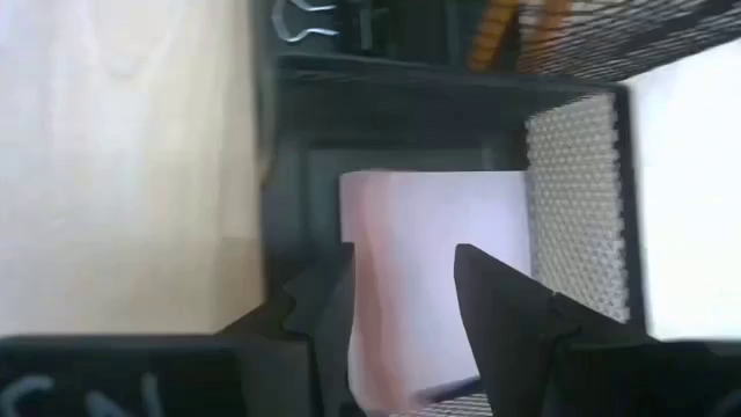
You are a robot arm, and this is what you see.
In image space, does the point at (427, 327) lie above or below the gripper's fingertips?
below
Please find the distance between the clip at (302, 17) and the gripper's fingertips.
about 9.7 cm
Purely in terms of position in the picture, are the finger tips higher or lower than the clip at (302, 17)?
lower
